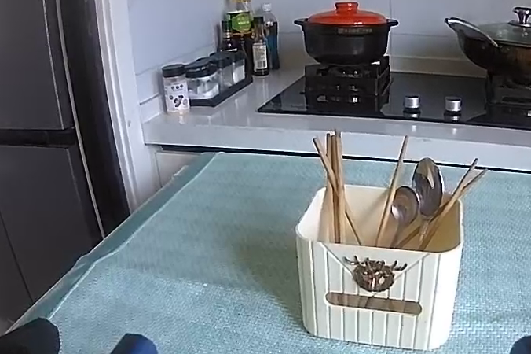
[request] Is the red-lidded pot @ (x=345, y=35) small enough across to fit a 0.1 m opening? Return a boolean.
[reply] False
[request] Could you estimate how far the metal spoon @ (x=406, y=201) is from the camera? Use meters.
[reply] Around 0.543 m.
[request] Work out how far the red-lidded pot @ (x=345, y=35) is from the camera's viewpoint. Use meters.
[reply] Around 1.072 m.
